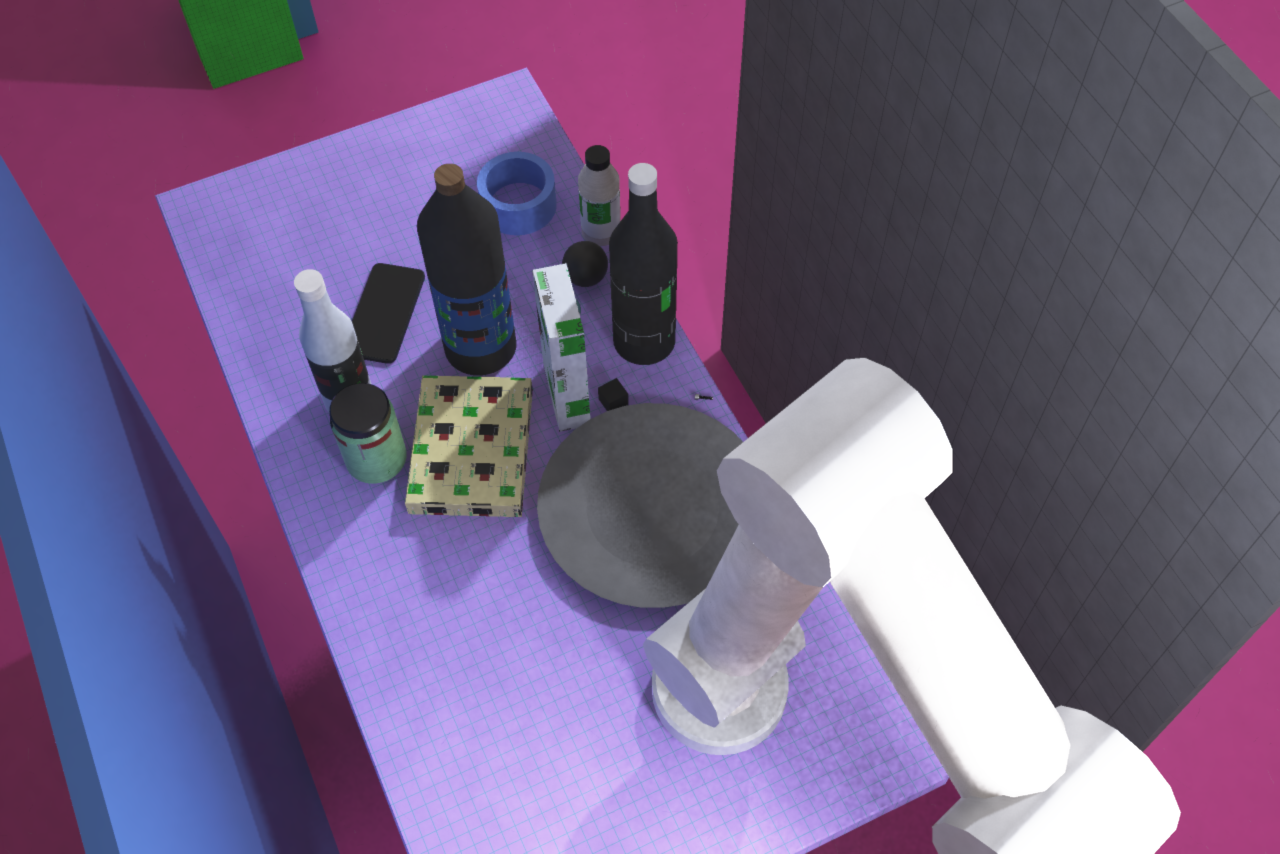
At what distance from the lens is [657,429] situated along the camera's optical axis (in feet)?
5.381

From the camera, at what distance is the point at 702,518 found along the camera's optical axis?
158.8cm

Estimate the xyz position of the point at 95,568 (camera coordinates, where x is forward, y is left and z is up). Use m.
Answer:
(1.226, 0.472, -0.123)

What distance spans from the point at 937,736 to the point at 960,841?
2.64 inches

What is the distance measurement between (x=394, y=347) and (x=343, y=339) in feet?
0.531

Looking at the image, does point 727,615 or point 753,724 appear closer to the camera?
point 727,615

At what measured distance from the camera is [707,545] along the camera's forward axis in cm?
156.9

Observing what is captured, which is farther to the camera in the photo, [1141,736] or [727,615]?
[1141,736]

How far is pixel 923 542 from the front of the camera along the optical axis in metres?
0.916

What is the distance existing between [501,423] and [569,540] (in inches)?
6.49

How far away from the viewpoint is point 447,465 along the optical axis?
5.245 ft

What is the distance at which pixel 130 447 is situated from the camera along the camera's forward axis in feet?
5.872

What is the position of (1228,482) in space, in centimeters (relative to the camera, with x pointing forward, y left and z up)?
(140.7, -58.6, -5.5)

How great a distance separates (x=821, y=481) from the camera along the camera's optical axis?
89.7 cm

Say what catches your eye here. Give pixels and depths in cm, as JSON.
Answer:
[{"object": "block", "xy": [613, 395], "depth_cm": 164.7}, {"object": "bottle", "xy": [643, 275], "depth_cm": 154.6}]

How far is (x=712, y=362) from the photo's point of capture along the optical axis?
281.8 cm

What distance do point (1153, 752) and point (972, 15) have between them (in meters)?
1.430

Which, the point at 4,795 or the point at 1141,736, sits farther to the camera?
the point at 4,795
